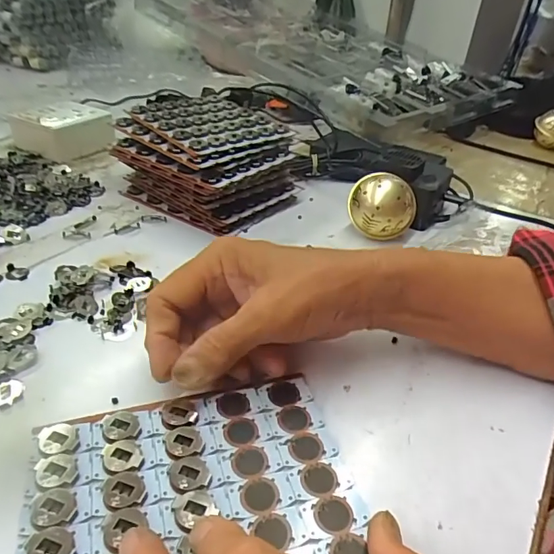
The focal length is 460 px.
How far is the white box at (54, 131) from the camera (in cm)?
55.7
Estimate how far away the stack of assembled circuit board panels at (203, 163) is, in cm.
46.8
